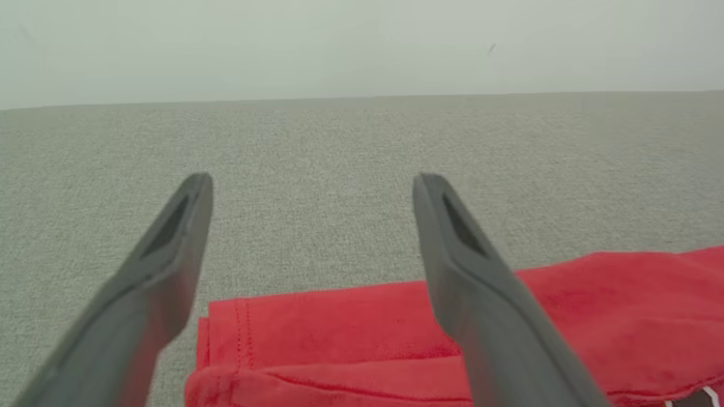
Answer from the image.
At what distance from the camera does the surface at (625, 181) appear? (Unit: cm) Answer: 37.1 centimeters
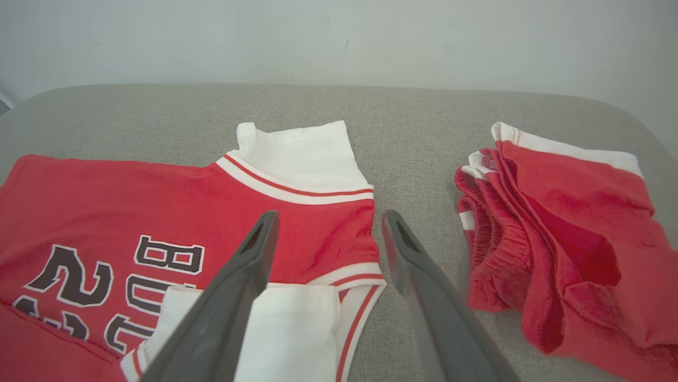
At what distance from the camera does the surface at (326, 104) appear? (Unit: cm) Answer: 34.1 centimeters
